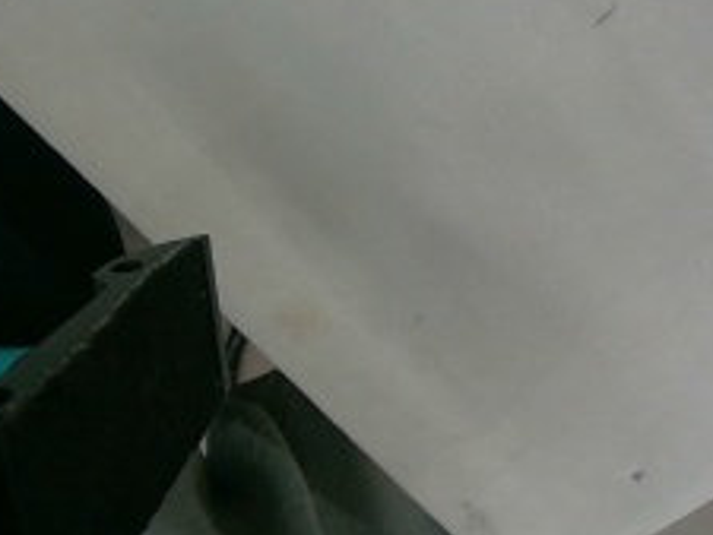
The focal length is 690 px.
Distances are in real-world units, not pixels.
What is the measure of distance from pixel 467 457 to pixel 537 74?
84 millimetres

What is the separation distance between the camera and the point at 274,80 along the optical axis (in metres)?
0.133

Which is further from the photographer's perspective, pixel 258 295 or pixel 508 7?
pixel 258 295

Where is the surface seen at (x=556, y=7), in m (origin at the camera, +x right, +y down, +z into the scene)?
(0.036, -0.048, 0.120)

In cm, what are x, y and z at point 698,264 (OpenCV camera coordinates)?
(6.9, 0.0, 13.1)

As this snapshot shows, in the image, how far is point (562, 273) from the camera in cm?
13.6

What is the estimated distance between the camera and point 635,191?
0.128 m

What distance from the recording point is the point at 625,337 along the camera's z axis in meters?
0.138

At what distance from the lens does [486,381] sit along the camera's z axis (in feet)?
0.480

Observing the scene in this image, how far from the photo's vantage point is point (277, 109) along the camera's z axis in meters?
0.134

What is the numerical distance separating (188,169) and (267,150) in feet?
0.054

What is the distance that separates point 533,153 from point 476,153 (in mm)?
11

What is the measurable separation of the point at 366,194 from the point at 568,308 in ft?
0.156

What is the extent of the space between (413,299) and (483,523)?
5.7cm

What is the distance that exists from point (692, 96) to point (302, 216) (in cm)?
7.9

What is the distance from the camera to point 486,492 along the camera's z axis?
0.155m

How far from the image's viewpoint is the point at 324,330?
14.8 centimetres

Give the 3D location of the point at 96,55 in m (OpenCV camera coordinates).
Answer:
(-0.048, -0.040, 0.137)

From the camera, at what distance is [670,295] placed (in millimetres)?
134

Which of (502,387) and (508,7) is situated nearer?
(508,7)

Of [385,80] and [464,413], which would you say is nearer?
[385,80]
